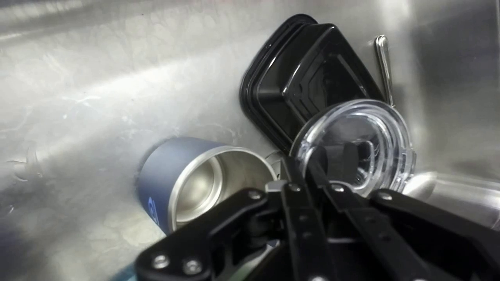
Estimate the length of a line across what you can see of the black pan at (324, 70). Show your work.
Physical size: about 14.1 cm
Edge pixels: (247, 117), (352, 49)
Size in the image = sqrt((352 - 247)^2 + (117 - 49)^2) = 125 px
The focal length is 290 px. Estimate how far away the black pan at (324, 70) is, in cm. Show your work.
Distance = focal length * physical size / size in the image = 290 * 14.1 / 125 = 32.7 cm
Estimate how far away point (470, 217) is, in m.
0.44
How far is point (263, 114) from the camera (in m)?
0.32
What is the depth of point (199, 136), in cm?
29.5
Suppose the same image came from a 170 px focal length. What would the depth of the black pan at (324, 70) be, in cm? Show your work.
Distance = focal length * physical size / size in the image = 170 * 14.1 / 125 = 19.2 cm
